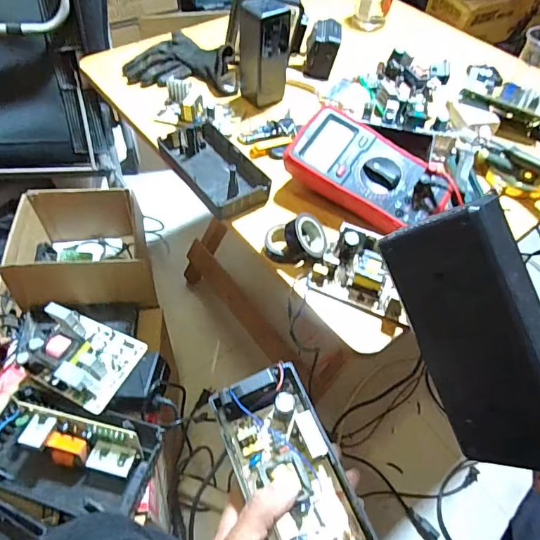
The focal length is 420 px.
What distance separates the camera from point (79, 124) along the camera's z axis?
0.927 metres

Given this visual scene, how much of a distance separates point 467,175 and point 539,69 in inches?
14.45

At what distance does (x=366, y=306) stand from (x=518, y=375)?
0.171m

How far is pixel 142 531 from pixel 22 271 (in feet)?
1.453

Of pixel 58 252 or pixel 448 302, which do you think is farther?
pixel 58 252

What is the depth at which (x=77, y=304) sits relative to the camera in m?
0.691

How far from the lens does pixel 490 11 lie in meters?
1.386

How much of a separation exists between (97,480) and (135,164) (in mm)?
790

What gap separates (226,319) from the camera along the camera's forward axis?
1.015 m

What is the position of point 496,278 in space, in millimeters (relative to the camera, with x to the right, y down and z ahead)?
(136, 5, 253)

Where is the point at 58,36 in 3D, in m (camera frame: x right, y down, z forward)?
(-0.416, -0.459, 0.825)

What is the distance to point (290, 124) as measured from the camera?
588 mm

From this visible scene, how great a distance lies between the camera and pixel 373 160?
47.5 cm

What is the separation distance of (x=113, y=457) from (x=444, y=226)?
50.0 centimetres

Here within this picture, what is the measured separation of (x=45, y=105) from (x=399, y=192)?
83.7 centimetres

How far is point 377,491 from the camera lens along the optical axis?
0.802 meters

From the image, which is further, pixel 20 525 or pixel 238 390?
pixel 20 525

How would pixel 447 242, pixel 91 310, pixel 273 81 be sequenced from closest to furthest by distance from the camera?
pixel 447 242 → pixel 273 81 → pixel 91 310

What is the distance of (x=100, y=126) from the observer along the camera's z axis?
0.940 metres

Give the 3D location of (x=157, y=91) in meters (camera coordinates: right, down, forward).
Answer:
(-0.170, -0.270, 0.636)

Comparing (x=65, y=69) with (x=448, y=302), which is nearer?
(x=448, y=302)

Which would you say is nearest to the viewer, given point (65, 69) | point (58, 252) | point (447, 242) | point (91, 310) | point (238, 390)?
point (447, 242)

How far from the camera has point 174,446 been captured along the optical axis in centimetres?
78.4
